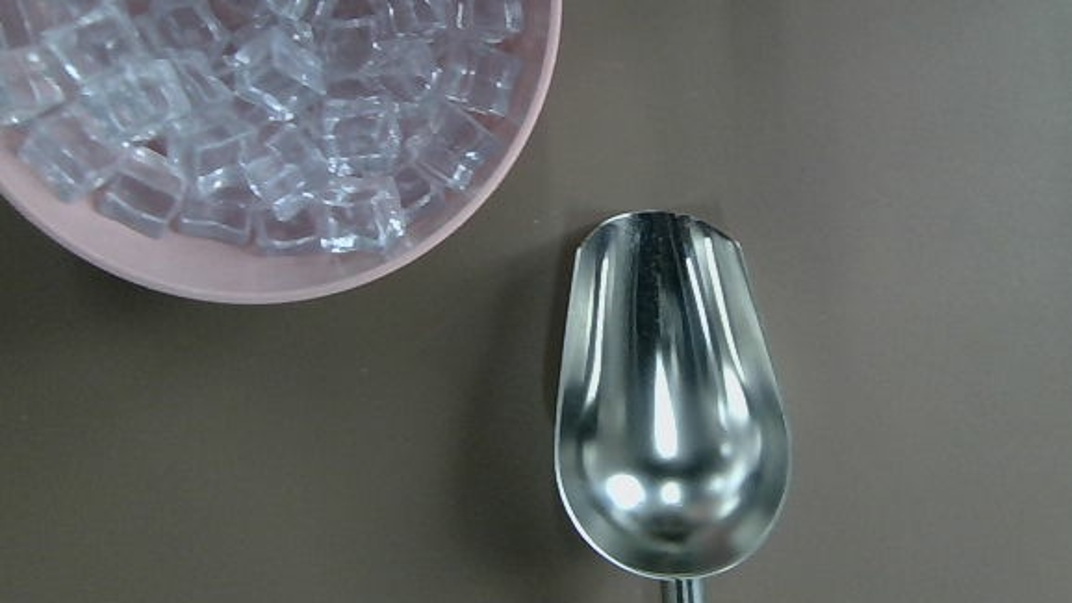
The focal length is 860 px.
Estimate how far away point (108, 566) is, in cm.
37.5
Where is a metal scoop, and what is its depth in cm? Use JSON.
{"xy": [674, 444], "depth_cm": 37.1}
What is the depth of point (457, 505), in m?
0.386
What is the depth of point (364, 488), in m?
0.382
